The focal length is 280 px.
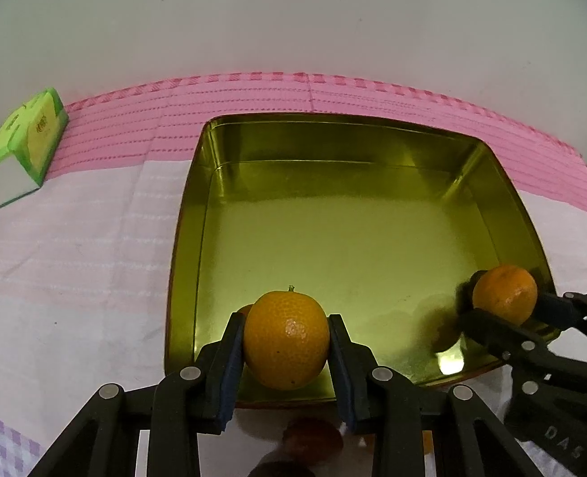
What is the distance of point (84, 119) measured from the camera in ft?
0.834

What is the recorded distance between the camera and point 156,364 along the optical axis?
134 mm

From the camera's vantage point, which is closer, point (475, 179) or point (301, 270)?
point (301, 270)

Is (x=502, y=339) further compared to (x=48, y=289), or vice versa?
(x=48, y=289)

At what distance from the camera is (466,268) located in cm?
18.1

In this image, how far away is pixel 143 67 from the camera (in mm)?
265

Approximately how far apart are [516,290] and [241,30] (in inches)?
13.67

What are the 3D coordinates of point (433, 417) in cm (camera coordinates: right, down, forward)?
(4.2, 5.2, 6.0)

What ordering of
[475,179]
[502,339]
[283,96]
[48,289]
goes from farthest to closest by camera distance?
[283,96] → [475,179] → [48,289] → [502,339]

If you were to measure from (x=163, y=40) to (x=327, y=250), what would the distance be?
1.016 feet

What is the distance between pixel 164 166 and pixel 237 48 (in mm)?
179

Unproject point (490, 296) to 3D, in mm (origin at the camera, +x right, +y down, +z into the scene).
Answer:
(110, 31, 122)

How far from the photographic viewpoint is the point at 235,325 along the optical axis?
0.336 feet

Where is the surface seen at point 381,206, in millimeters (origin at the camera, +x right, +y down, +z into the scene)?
(67, -25, 202)

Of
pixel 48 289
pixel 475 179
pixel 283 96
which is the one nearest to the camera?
pixel 48 289

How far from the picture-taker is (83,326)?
5.44 inches

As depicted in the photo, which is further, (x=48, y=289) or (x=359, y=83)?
(x=359, y=83)

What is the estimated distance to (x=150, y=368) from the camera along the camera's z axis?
0.132m

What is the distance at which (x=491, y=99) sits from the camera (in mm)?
294

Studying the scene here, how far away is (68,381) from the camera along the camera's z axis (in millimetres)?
117

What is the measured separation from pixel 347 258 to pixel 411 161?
0.373 feet

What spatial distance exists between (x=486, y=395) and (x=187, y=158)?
299 millimetres

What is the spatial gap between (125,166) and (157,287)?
0.129m
